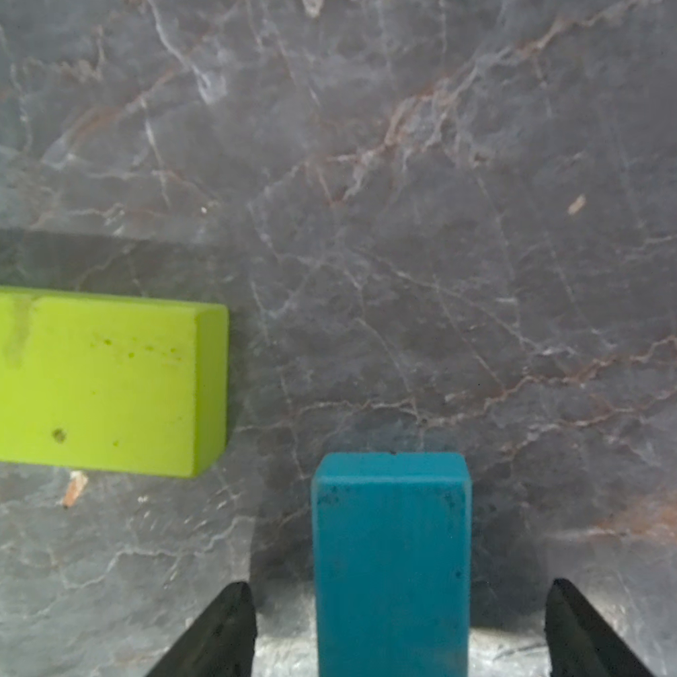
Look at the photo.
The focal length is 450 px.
Gripper pointing at the lime block at (39, 375) with under 4 cm of offset from its axis? (yes/no)
no
How much more must the gripper move forward for its fingers to be level with the lime block at (39, 375)?
1.0 cm
